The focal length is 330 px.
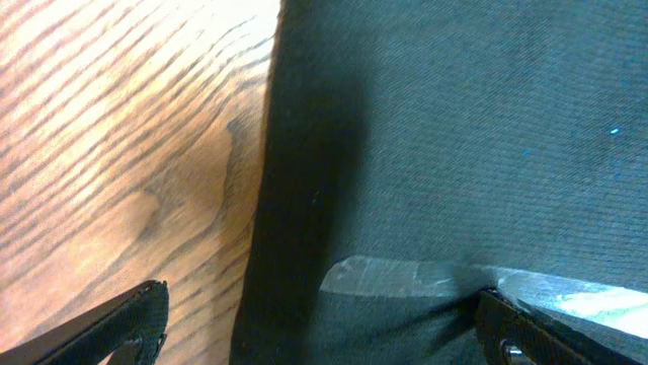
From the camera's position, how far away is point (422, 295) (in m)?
0.12

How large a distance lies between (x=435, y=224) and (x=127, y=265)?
0.11 m

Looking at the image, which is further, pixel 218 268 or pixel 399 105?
pixel 218 268

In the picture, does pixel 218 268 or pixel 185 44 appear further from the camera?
pixel 218 268

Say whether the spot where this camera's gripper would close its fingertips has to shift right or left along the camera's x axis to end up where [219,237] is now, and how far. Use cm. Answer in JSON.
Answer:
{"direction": "left", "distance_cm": 3.8}

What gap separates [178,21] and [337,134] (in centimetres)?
6.2

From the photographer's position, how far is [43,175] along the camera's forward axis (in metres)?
0.11

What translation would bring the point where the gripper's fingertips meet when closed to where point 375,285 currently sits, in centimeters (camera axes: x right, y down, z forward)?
(1.8, 0.2, 1.9)

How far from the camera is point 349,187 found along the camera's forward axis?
106 mm

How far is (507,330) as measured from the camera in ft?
0.26

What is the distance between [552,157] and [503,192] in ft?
0.07

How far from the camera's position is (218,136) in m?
0.11

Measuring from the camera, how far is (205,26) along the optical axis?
0.10 meters

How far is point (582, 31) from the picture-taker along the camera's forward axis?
110 mm

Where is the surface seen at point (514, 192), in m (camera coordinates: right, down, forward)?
(0.066, 0.003, 0.114)

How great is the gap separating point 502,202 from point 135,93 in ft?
0.43

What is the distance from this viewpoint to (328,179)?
0.11 meters

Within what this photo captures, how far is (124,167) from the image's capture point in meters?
0.11

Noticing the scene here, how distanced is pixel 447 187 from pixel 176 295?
0.11 metres

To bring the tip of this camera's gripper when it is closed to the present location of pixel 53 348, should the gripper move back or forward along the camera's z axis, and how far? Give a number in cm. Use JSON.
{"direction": "back", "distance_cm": 3.8}

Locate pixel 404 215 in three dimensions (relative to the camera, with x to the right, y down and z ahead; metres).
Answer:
(0.026, 0.011, 0.109)

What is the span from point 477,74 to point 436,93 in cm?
1.6

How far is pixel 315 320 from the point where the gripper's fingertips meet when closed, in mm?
26

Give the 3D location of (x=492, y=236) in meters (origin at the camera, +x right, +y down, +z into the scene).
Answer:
(0.059, 0.019, 0.115)
